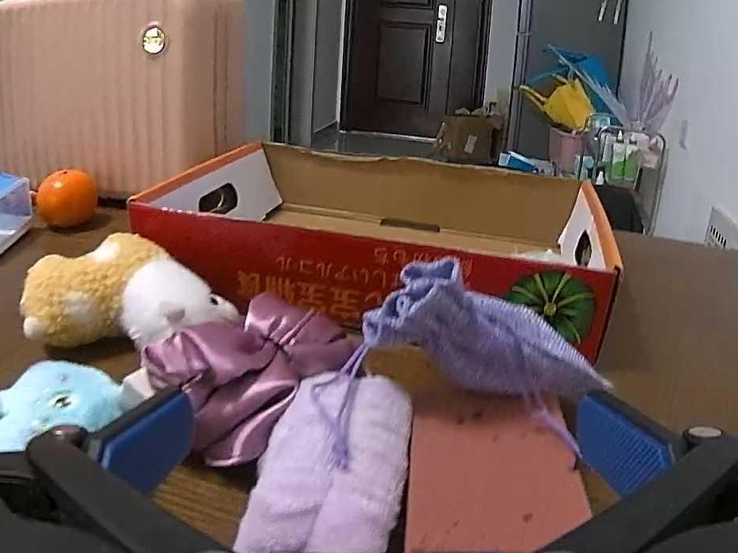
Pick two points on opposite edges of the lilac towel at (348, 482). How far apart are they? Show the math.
Actual size ~ 5.4 cm
Opposite edges: (262, 456), (401, 499)
Apparent size = sqrt((401 - 262)**2 + (499 - 456)**2) = 145 px
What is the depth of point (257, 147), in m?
0.578
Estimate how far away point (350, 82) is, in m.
4.837
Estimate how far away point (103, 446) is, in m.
0.087
